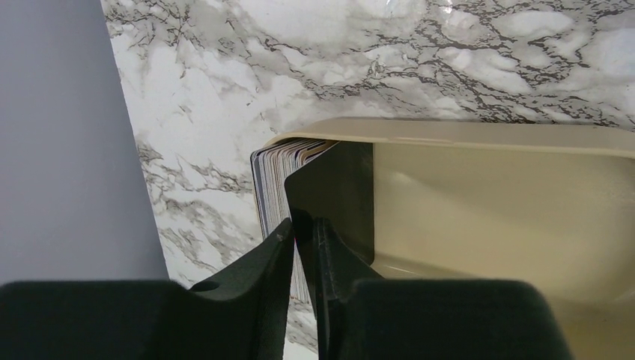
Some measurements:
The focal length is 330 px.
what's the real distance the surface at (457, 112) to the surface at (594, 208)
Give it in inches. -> Around 2.8 in
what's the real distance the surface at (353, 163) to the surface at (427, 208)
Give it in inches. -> Around 2.0 in
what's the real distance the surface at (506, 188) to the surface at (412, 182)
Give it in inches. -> Around 1.8 in
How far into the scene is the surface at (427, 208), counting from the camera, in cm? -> Around 17.9 cm
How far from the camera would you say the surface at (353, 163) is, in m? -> Around 0.165 m
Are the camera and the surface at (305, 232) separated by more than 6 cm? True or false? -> True
